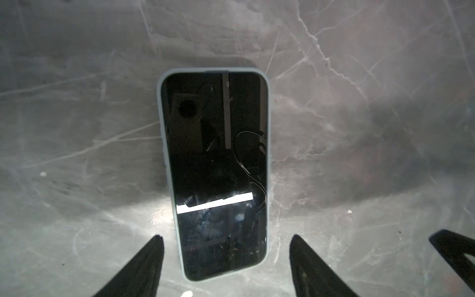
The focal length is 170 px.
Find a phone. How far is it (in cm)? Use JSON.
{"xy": [213, 102], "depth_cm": 11.1}
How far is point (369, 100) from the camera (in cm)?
15.2
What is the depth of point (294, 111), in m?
0.135
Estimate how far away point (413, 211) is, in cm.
20.2
